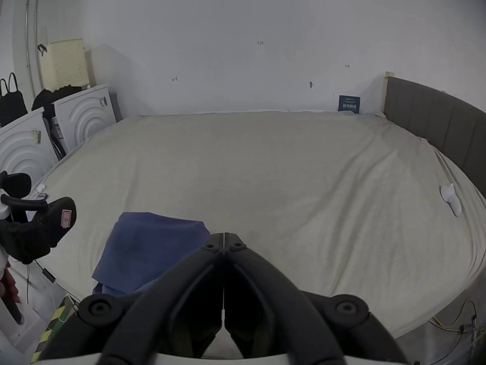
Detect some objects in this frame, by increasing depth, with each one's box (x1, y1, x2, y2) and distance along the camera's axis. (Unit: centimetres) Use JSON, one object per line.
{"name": "white washing machine", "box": [54, 85, 116, 153], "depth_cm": 99.8}
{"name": "dark blue box", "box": [338, 95, 360, 114], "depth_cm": 107.5}

